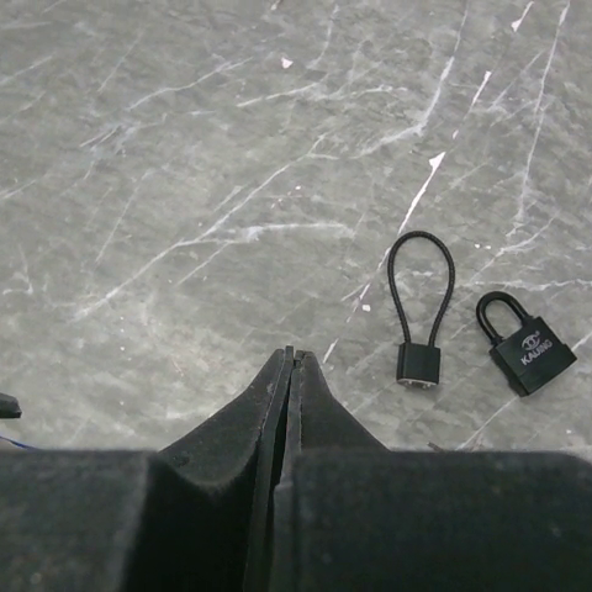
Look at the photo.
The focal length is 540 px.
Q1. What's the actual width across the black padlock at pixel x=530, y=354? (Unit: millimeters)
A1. 55 millimeters

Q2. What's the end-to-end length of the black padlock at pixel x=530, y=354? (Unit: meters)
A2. 0.09 meters

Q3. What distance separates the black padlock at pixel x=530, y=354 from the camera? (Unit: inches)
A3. 18 inches

